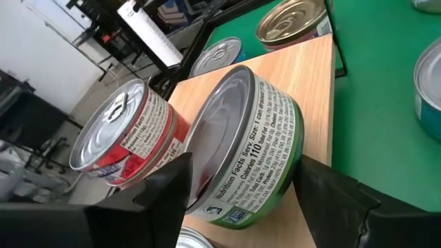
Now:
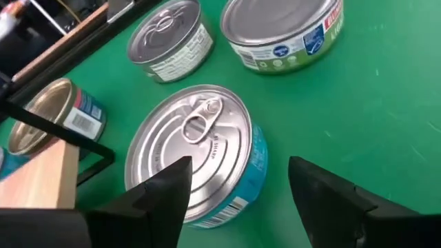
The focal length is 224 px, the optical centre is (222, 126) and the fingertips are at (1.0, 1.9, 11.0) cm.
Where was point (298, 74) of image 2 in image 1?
out of view
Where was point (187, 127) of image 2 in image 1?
out of view
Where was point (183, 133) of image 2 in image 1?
out of view
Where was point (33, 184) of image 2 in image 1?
[294, 66]
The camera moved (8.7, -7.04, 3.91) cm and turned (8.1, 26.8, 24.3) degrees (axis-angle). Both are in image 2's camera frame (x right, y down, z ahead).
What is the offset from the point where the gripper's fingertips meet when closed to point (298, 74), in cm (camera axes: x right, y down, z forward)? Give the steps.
In image 1: out of view, so can't triangulate
Depth by eye ≈ 15.6 cm
Right of the camera = (x − centre x) × depth / focal length = (298 − 222) × 15.6 / 224 = 5.3 cm
Down from the camera = (y − centre y) × depth / focal length = (74 − 126) × 15.6 / 224 = -3.6 cm
Offset = (right, down, depth) − fingertips = (5.3, -3.6, 15.6) − (1.0, 1.9, 11.0) = (4.3, -5.5, 4.6) cm
Is that point where the fingertips would close? no
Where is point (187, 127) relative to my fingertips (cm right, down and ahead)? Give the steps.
In image 1: out of view, so can't triangulate
Depth by eye ≈ 13.8 cm
Right of the camera = (x − centre x) × depth / focal length = (187 − 222) × 13.8 / 224 = -2.2 cm
Down from the camera = (y − centre y) × depth / focal length = (127 − 126) × 13.8 / 224 = 0.1 cm
Offset = (right, down, depth) − fingertips = (-2.2, 0.1, 13.8) − (1.0, 1.9, 11.0) = (-3.2, -1.8, 2.8) cm
Is that point where the fingertips would close? no
